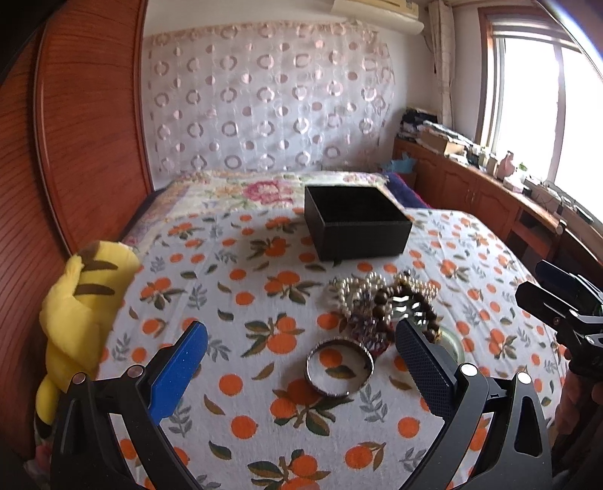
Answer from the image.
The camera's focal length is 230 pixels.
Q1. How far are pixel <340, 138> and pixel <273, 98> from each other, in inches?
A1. It comes to 28.2 inches.

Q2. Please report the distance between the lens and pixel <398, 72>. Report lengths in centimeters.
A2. 156.8 centimeters, roughly.

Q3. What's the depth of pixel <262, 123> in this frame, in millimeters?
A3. It's about 1783 millimeters away.

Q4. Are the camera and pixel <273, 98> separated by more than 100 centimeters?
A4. Yes.

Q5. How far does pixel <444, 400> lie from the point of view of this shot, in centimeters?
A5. The camera is 5.6 centimeters from pixel <444, 400>.

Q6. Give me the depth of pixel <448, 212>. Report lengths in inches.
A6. That's 17.7 inches.

